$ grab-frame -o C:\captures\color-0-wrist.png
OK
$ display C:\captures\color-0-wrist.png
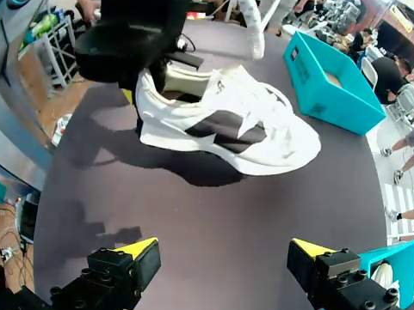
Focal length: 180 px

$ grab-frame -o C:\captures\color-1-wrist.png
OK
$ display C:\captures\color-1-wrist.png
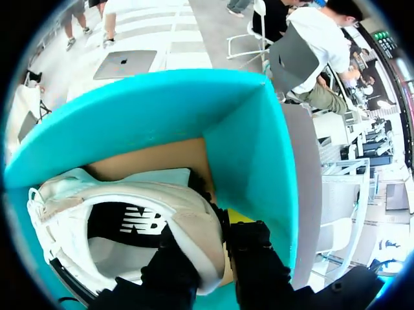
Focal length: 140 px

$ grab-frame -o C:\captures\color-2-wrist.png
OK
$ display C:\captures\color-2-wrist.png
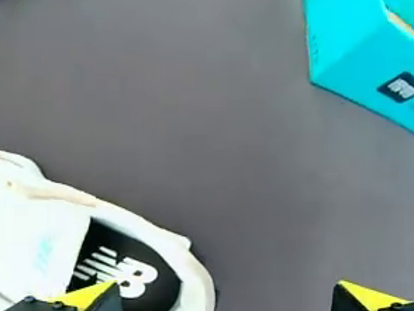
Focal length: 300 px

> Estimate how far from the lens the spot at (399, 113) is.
0.366 meters
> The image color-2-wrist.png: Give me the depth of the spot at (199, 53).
0.311 meters
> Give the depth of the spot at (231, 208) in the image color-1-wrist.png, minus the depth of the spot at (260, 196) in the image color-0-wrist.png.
-0.191 meters
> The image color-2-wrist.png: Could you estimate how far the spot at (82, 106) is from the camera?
0.257 meters
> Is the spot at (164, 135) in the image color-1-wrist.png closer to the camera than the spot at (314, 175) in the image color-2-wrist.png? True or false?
true
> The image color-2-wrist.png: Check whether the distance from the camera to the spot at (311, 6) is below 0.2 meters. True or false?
false
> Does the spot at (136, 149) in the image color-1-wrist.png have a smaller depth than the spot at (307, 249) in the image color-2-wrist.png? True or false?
true
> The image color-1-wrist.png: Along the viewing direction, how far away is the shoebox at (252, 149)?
0.090 meters
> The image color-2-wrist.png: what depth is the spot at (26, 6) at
0.263 meters
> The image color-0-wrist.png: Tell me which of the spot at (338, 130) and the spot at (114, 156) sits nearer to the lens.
the spot at (114, 156)
